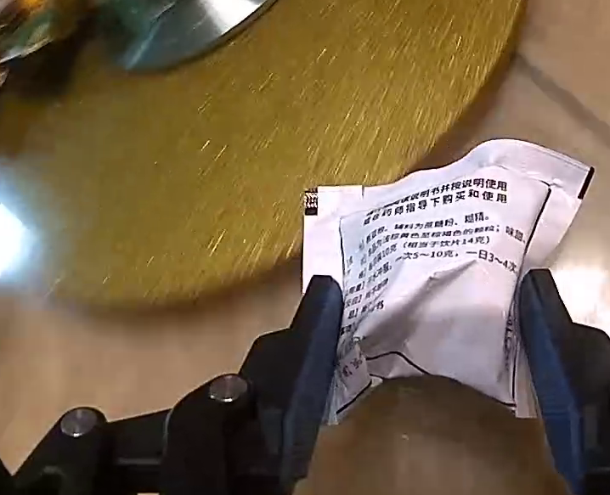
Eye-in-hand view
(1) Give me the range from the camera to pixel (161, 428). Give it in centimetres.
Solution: I'd estimate 8.5 cm.
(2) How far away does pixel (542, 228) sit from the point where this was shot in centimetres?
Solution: The depth is 11.8 cm.
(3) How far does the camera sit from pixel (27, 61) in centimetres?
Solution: That's 23.4 cm.
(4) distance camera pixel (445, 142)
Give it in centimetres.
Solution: Depth: 16.1 cm.
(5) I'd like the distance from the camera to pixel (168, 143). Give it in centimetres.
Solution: I'd estimate 19.8 cm.
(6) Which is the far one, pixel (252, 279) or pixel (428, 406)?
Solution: Pixel (252, 279) is the farther one.
